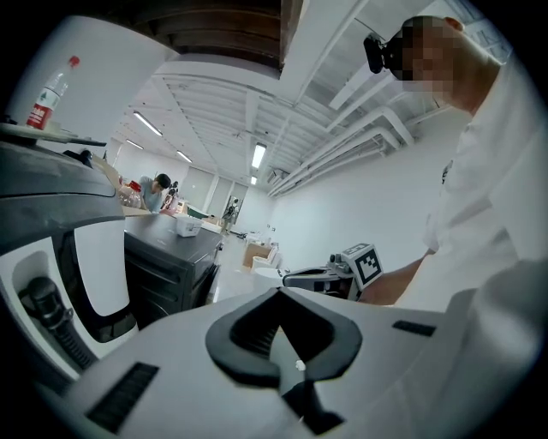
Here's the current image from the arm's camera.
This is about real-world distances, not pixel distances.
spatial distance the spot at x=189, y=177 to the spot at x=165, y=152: 166 cm
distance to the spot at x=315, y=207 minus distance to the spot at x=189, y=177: -199 cm
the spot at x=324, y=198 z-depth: 216 cm
